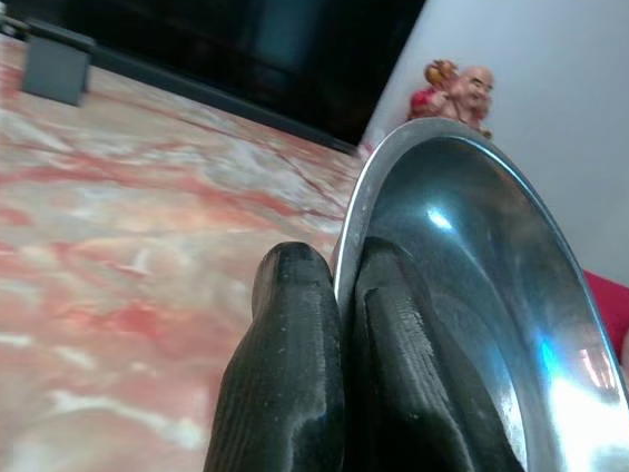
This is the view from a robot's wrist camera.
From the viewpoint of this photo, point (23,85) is 50.9 cm away.
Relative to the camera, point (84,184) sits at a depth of 38.5 cm.
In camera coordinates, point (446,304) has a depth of 17.4 cm.
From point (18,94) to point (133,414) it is 45.6 cm.
